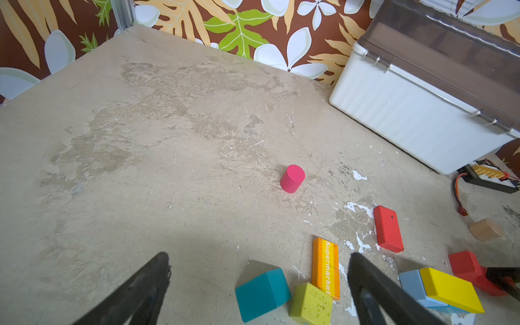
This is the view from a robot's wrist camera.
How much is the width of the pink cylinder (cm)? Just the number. 2.8
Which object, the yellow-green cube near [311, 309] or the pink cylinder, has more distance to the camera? pink cylinder
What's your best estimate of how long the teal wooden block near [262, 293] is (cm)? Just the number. 5.4
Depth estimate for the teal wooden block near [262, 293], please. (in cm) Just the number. 18.0
